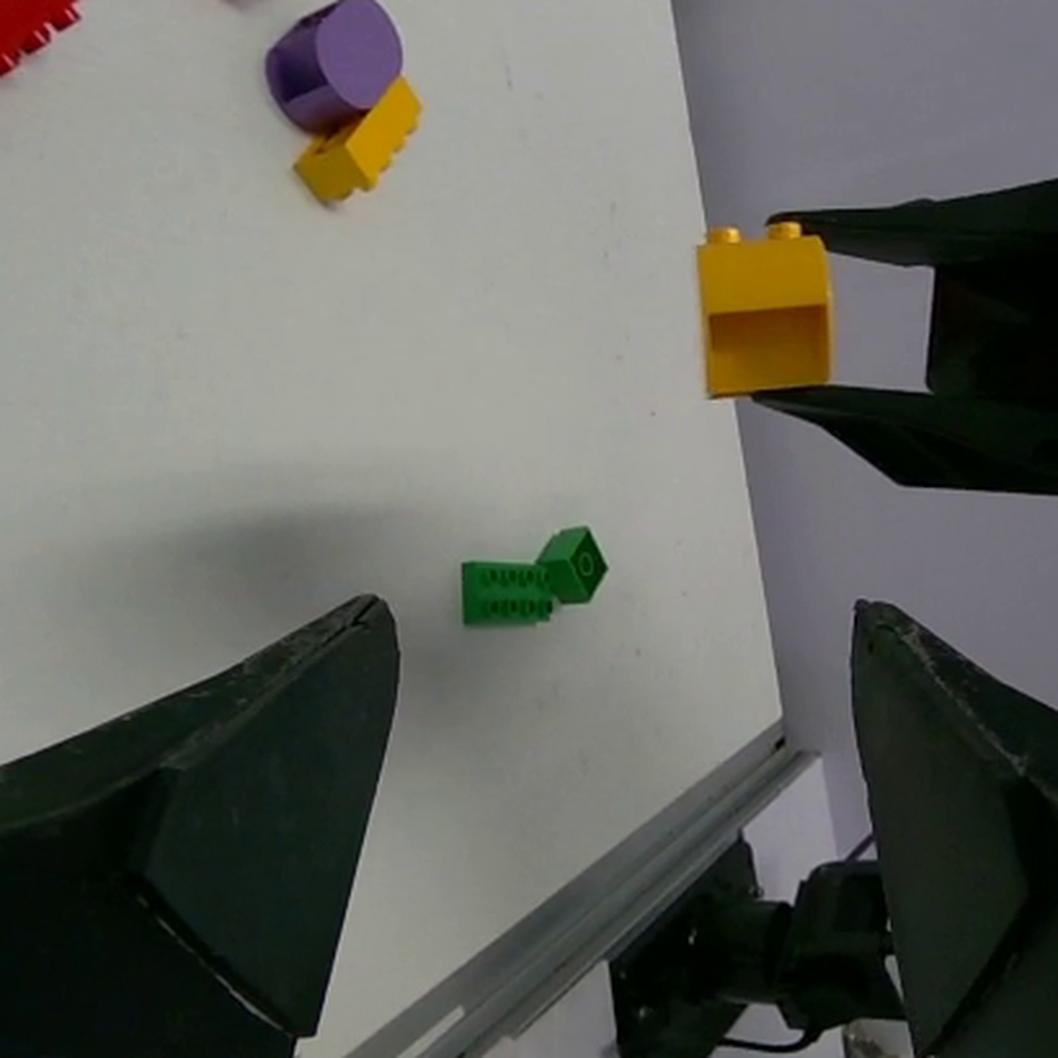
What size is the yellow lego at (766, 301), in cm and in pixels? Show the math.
True span ≈ 3.7 cm
Opposite edges: (761, 240), (773, 387)
Span in pixels = √((773 - 761)² + (387 - 240)²) = 147 px
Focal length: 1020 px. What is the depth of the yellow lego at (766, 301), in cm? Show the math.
Distance = focal length × true span / span in pixels = 1020 × 3.7 / 147 = 25.7 cm
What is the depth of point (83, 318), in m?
0.35
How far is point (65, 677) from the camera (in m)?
0.33
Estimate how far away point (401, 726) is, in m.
0.46
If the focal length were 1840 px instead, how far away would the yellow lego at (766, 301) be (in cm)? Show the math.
Distance = focal length × true span / span in pixels = 1840 × 3.7 / 147 = 46.3 cm
